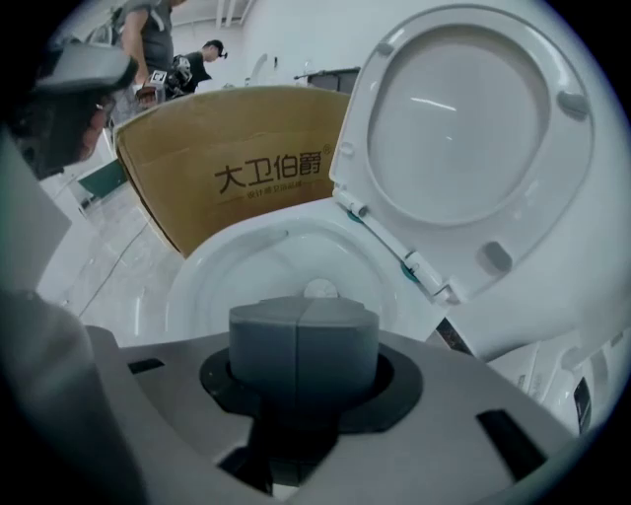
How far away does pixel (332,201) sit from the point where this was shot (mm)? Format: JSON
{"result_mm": 364}

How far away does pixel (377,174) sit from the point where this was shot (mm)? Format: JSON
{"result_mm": 232}

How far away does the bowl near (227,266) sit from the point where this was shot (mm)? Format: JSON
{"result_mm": 270}

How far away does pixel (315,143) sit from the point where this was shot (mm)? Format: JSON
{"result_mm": 420}

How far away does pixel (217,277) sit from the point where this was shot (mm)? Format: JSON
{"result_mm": 251}

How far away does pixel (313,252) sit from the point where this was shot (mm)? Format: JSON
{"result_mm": 361}

